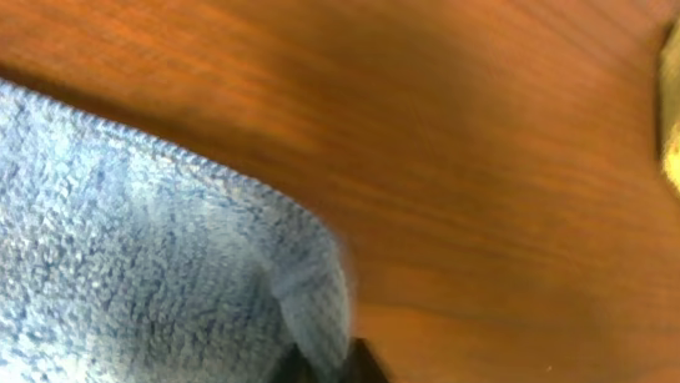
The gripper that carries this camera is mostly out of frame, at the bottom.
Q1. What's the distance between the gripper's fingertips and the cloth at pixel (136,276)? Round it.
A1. It measures 6 centimetres.

